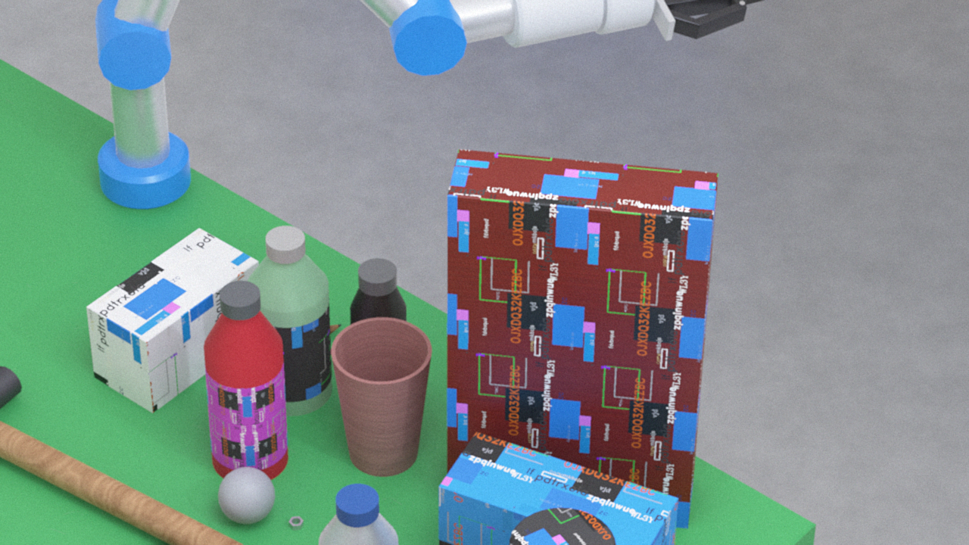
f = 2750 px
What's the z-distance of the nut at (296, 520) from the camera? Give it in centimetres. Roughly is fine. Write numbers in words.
Two hundred eight centimetres

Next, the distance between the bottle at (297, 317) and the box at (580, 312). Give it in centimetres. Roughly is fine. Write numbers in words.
Twenty-six centimetres

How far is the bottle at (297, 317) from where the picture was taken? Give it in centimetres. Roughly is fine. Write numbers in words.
Two hundred eleven centimetres

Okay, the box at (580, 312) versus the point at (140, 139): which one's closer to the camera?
The box at (580, 312)

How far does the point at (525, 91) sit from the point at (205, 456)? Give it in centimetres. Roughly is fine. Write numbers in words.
One hundred sixty-four centimetres

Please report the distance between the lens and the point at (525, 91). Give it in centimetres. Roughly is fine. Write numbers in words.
Three hundred seventy-one centimetres

